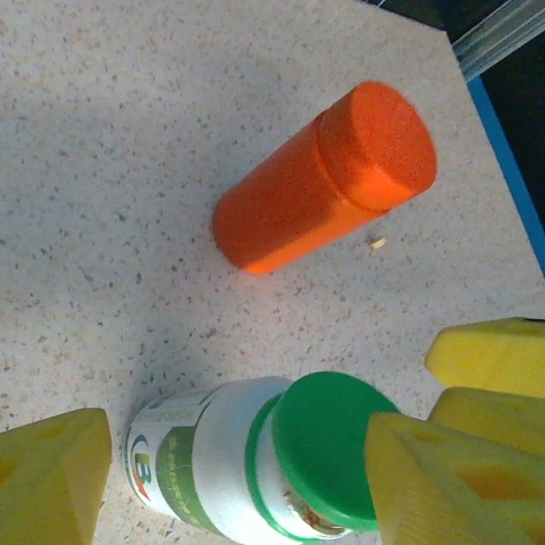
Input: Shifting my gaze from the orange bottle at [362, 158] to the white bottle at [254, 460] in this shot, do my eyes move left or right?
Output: left
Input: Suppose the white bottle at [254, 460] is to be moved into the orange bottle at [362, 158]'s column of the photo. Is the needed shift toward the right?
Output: yes
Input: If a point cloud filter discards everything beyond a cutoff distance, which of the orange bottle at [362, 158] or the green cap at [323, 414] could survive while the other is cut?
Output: the green cap
